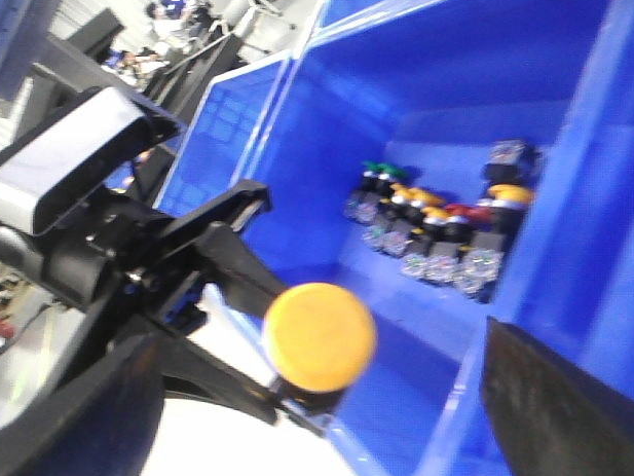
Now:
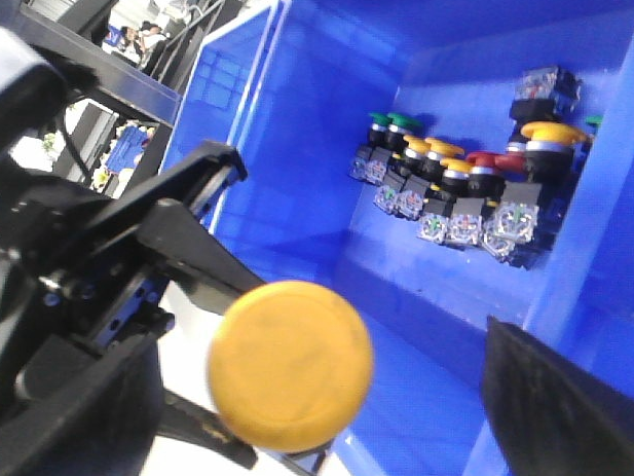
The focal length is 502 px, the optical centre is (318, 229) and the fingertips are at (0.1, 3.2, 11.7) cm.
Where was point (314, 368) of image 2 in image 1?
[336, 339]
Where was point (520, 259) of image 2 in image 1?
[485, 297]
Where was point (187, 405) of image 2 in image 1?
[233, 371]
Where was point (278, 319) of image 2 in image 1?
[314, 306]
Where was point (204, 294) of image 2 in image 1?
[238, 296]
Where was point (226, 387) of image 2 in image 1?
[280, 345]
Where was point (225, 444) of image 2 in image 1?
[260, 401]
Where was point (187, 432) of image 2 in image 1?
[232, 390]
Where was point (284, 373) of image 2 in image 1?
[317, 340]
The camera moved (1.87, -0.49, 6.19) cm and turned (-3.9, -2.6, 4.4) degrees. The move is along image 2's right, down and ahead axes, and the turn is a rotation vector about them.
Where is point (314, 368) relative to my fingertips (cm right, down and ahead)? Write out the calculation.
Match in image 1: (336, 339)
Lens distortion: small
Without the rotation = (336, 339) rotated by (3.9, 2.6, -4.4) degrees = (366, 301)
Disparity in y = 301 - 368 = -67 px
Pixels from centre = 301 - 229 = 72 px
Depth = (focal length * move down - pixels from centre * move ahead) / disparity = (502 * (-0.49) - 72 * 6.19) / (-67) = (-245.98 - 445.68) / (-67) = -691.66 / (-67) = 10.3 cm
Right of the camera = (x - centre x) * depth / focal length = (314 - 318) * 10.3 / 502 = -0.1 cm
Down from the camera = (y - centre y) * depth / focal length = (368 - 229) * 10.3 / 502 = 2.9 cm
From the fingertips = (right, down, depth) - fingertips = (-0.1, 2.9, 10.3) - (0.1, 3.2, 11.7) = (-0.2, -0.3, -1.4) cm
Is that point where the fingertips would close? yes
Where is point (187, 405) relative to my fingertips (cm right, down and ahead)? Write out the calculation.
Match in image 1: (233, 371)
Lens distortion: small
Without the rotation = (233, 371) rotated by (3.9, 2.6, -4.4) degrees = (267, 339)
Disparity in x = 267 - 187 = 80 px
Pixels from centre = 267 - 318 = -51 px
Depth = (focal length * move right - pixels from centre * move ahead) / disparity = (502 * 1.87 - (-51) * 6.19) / 80 = (938.74 - (-315.69)) / 80 = 1254.43 / 80 = 15.7 cm
Right of the camera = (x - centre x) * depth / focal length = (187 - 318) * 15.7 / 502 = -4.1 cm
Down from the camera = (y - centre y) * depth / focal length = (405 - 229) * 15.7 / 502 = 5.5 cm
From the fingertips = (right, down, depth) - fingertips = (-4.1, 5.5, 15.7) - (0.1, 3.2, 11.7) = (-4.2, 2.3, 4.0) cm
Is that point where the fingertips would close? no
